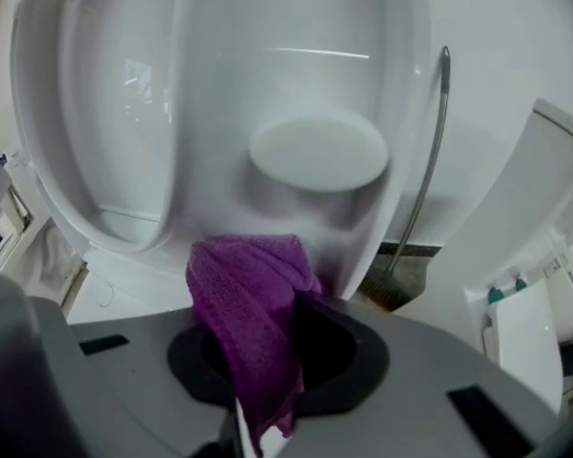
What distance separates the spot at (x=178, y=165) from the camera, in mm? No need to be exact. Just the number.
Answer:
133
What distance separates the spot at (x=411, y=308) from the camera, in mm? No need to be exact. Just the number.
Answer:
402
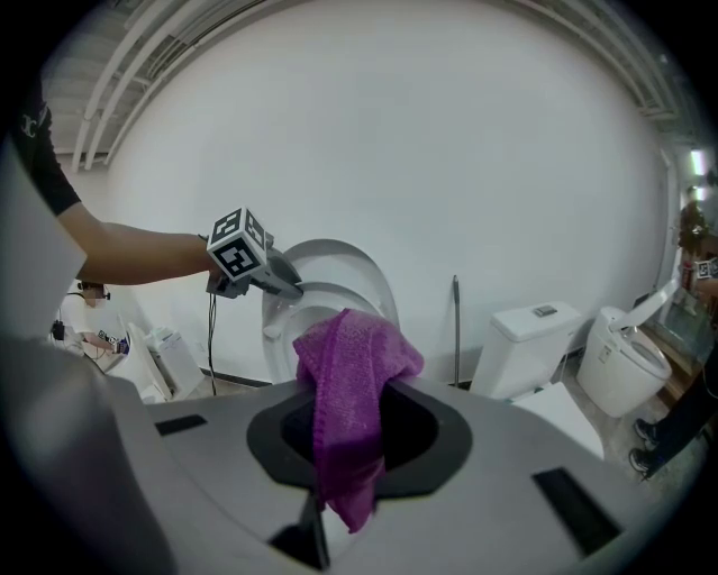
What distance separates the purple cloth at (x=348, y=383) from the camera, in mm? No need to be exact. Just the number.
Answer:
74
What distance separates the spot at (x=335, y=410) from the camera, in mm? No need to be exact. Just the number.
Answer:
68
